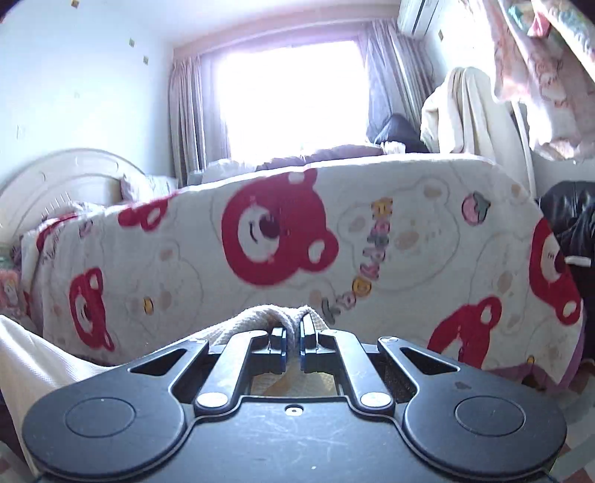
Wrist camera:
lens-to-spot at [169, 402] distance: 5.3 centimeters
line length the spot at [232, 87] to the spot at [163, 260]: 252.3 centimeters
depth reading for the spot at [243, 196]: 55.4 centimeters
the spot at [232, 87] rearward offset from the spot at [365, 337]: 186.7 centimeters
the spot at [163, 260] camera distance: 57.5 centimeters
the spot at [337, 306] camera range: 51.6 centimeters
